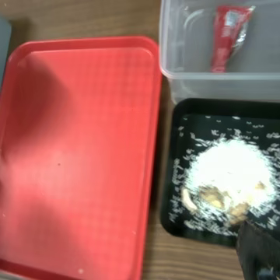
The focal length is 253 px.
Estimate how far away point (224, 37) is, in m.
0.37
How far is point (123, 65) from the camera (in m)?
0.43
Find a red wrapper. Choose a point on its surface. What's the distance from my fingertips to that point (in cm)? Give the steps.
Where the fingertips would meet: at (115, 231), depth ≈ 9.5 cm
Red wrapper: at (229, 35), depth ≈ 36.9 cm
Ahead = object depth - fingertip depth = 36.9 - 9.5 = 27.4 cm
Right of the fingertips ≈ 16.7 cm
Down from the fingertips ≈ -18.8 cm
Distance = √(ahead² + right² + down²) = √(27.4² + 16.7² + (-18.8)²) = 37.2 cm
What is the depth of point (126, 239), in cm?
36.8
